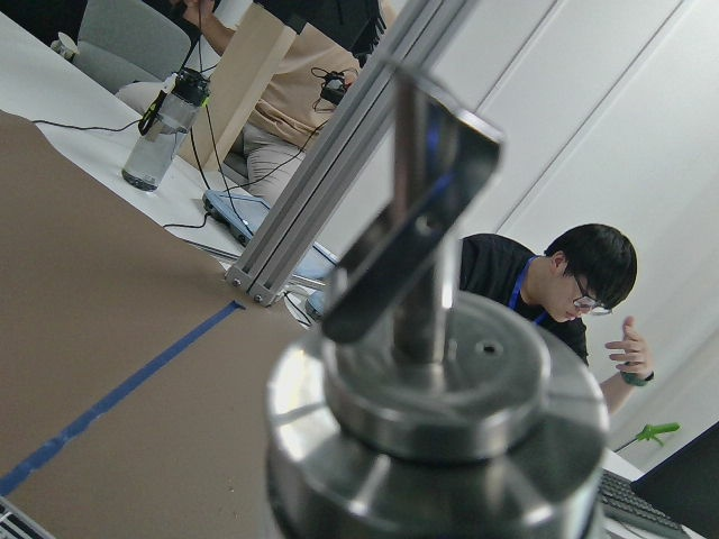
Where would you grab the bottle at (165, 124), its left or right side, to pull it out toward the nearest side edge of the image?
left
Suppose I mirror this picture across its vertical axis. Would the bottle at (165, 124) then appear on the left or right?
right
